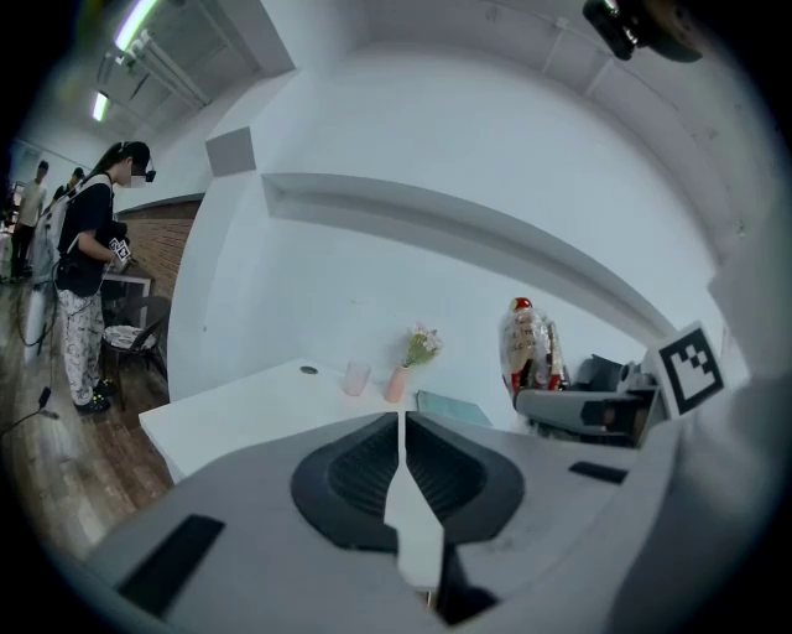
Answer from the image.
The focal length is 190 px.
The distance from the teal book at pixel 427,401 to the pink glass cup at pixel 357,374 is 258 mm.
